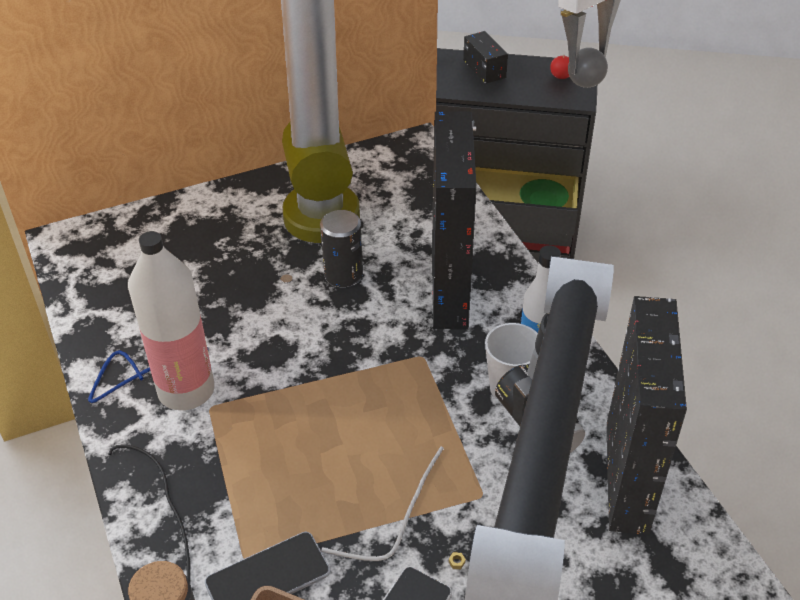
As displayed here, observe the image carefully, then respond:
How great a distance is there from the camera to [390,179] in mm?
1968

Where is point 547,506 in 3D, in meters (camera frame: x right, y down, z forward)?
(0.127, 0.177, 0.900)

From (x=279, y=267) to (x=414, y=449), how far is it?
44.8 centimetres

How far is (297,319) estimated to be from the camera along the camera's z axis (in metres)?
1.718

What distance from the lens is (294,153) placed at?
174.4cm

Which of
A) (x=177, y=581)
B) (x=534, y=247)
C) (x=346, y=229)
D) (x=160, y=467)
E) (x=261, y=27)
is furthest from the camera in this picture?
(x=534, y=247)

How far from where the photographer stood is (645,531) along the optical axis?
1.424 metres

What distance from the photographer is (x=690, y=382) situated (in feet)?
9.268

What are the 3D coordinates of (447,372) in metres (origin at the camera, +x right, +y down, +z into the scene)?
(0.074, 0.113, 1.636)

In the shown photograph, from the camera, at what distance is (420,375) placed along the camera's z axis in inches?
64.23

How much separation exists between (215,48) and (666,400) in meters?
0.997

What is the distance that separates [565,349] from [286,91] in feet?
3.272

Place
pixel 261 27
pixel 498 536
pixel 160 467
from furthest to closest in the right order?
1. pixel 261 27
2. pixel 160 467
3. pixel 498 536

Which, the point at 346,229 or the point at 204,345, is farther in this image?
the point at 346,229

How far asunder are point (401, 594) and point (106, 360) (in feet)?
2.026

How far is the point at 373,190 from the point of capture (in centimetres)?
194.6

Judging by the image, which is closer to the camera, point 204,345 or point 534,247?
point 204,345

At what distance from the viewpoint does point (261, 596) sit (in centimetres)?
132.3

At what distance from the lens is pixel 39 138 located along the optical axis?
69.56 inches

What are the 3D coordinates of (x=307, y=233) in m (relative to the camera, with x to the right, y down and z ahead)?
(-0.161, -0.116, 1.829)

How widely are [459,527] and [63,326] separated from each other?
0.737m

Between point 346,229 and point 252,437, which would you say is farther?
point 346,229

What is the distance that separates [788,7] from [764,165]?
2.320 ft
